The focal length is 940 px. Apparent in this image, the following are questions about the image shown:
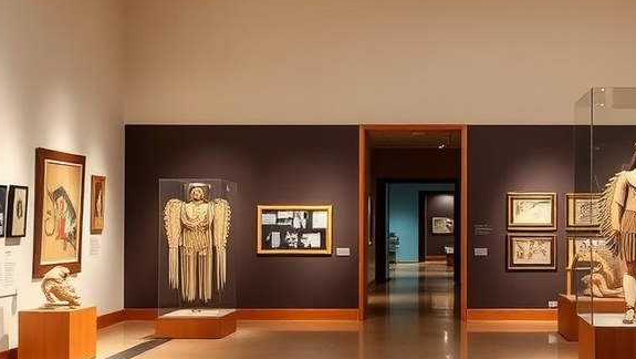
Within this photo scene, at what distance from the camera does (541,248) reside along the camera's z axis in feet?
49.0

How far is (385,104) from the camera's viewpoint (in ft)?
50.4

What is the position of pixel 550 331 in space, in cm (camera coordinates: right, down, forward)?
(343, 225, 1362)

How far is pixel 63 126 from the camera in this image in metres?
13.2

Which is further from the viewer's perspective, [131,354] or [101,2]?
[101,2]

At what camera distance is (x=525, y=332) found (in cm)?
1344

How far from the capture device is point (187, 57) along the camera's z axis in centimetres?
1573

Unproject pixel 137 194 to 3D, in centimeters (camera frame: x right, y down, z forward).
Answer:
(-296, 24, 1587)

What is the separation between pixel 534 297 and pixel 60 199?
24.3ft

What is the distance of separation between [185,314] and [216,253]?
932 millimetres

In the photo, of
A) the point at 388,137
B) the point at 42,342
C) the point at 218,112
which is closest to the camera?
the point at 42,342

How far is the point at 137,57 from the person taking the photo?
51.9ft

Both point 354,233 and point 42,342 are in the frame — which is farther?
point 354,233

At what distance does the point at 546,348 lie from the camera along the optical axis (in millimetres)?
11742

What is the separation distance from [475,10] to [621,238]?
717 cm

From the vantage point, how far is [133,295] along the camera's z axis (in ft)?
51.6

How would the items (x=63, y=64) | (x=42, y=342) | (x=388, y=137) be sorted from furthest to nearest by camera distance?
(x=388, y=137)
(x=63, y=64)
(x=42, y=342)

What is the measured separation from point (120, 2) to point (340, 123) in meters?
4.05

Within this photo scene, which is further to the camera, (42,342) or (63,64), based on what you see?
(63,64)

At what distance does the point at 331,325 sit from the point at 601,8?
264 inches

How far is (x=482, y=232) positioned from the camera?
15.1m

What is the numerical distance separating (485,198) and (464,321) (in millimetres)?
2027

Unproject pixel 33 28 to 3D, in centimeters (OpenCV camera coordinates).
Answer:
(-355, -190, 1215)
